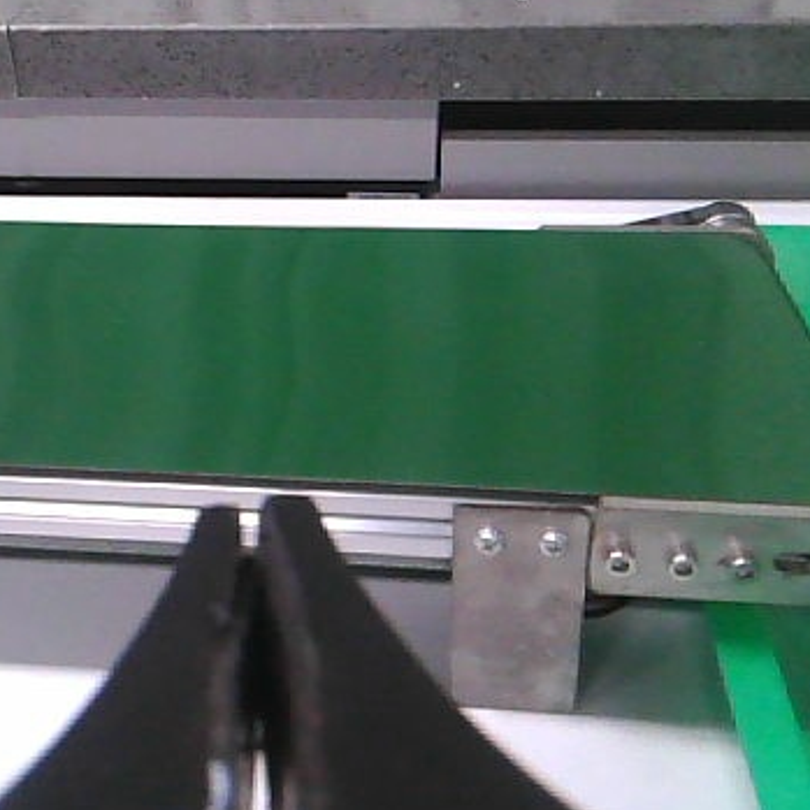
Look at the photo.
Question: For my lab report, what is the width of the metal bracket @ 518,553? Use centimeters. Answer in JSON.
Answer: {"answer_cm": 3.3}

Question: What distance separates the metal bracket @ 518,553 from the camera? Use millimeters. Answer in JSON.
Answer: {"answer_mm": 294}

